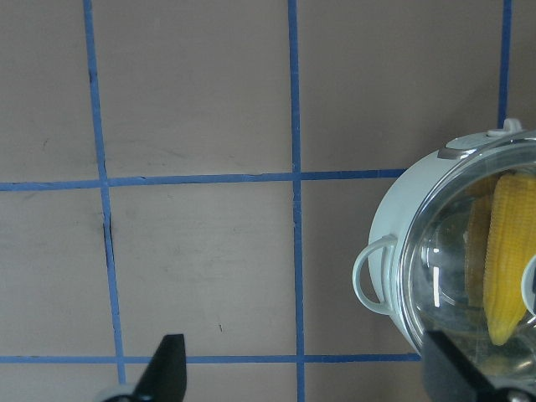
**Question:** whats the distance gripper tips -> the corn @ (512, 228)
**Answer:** 313 mm

